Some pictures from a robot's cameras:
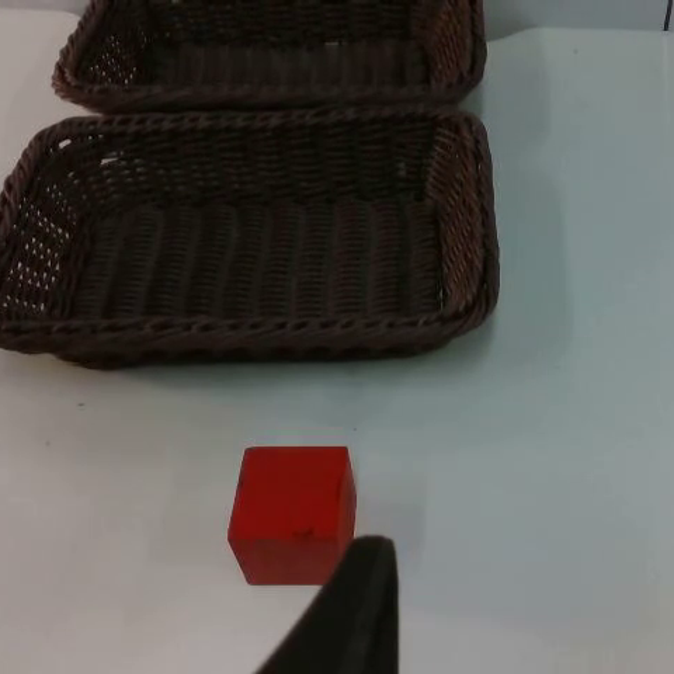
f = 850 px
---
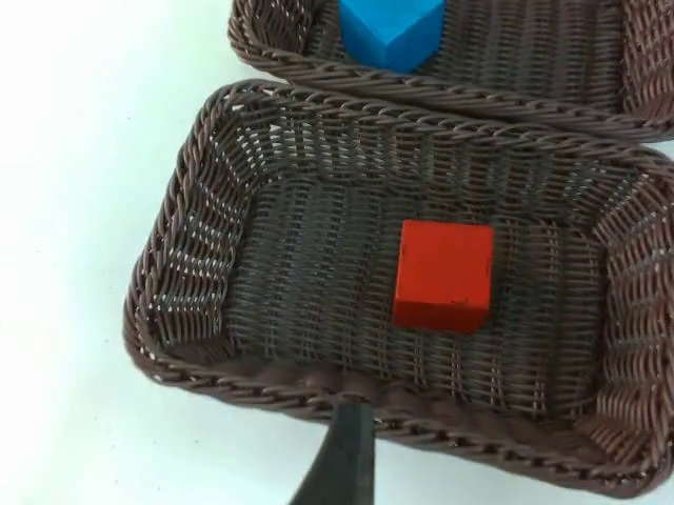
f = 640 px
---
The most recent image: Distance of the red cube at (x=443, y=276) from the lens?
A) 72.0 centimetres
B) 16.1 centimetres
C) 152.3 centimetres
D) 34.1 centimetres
D

